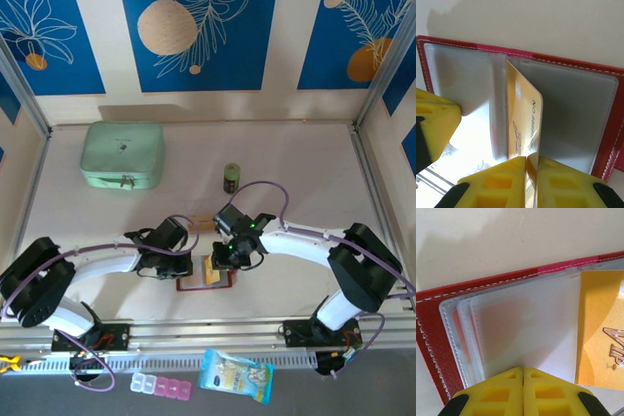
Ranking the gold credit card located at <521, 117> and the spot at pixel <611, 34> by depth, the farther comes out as the gold credit card located at <521, 117>.
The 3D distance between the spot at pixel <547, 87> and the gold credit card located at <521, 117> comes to 2 centimetres.
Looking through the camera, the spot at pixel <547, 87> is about 10 centimetres away.
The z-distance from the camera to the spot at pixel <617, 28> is 7 centimetres.
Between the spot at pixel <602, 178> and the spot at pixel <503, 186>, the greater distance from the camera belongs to the spot at pixel <602, 178>.
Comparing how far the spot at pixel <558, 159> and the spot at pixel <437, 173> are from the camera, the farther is the spot at pixel <437, 173>.
